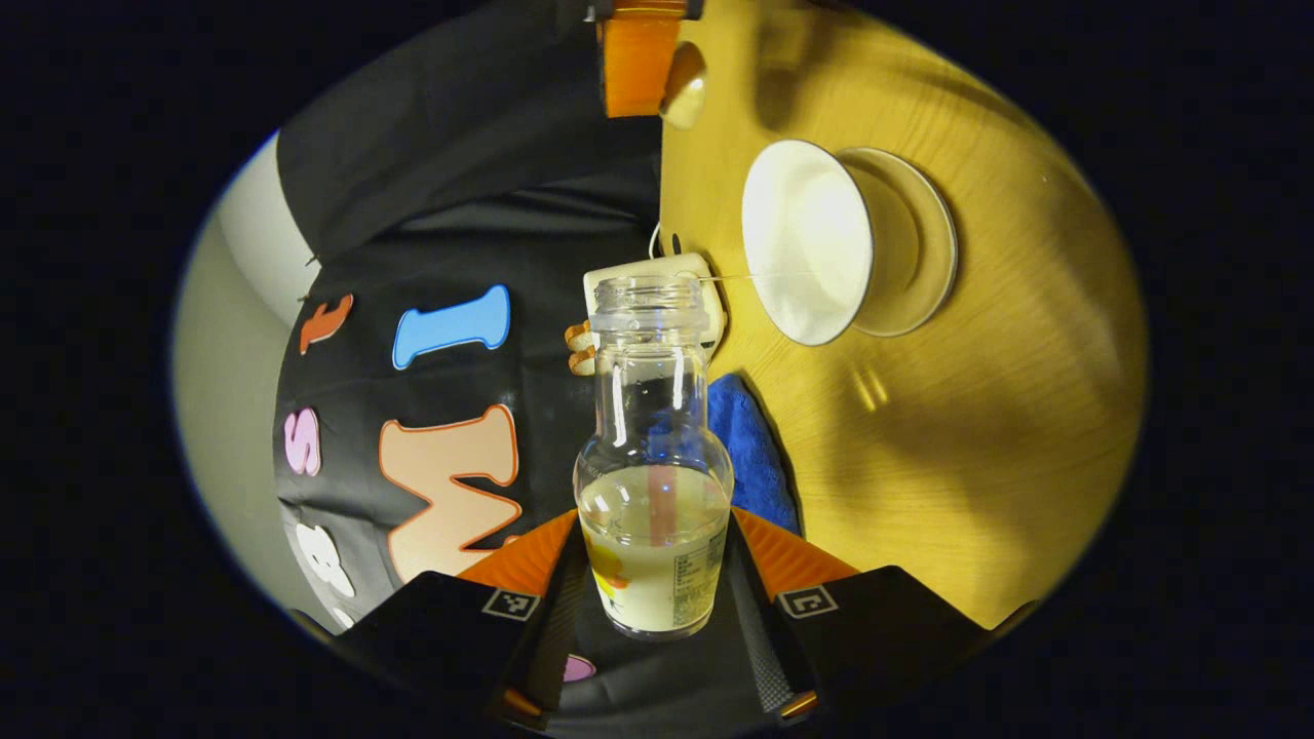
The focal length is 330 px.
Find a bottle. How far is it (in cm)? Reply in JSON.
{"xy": [654, 475], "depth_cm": 10.0}
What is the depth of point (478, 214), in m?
0.613
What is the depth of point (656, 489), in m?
0.098
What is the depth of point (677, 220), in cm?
50.5
